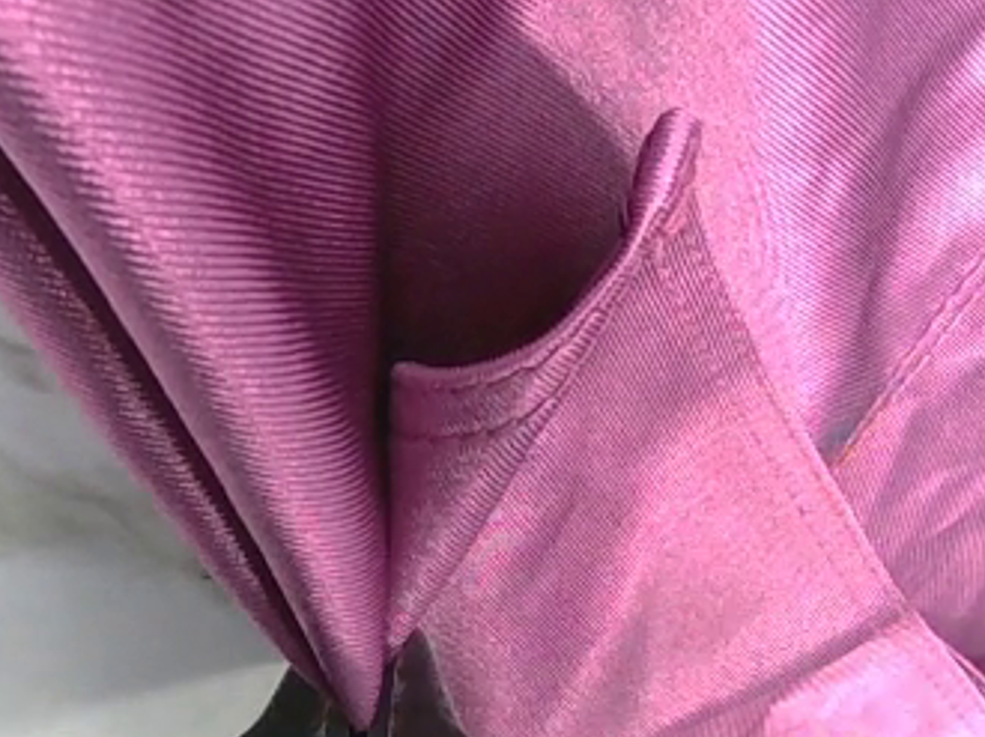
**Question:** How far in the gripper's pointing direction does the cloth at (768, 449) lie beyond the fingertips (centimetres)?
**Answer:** approximately 3.0 cm

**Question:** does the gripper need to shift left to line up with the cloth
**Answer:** no

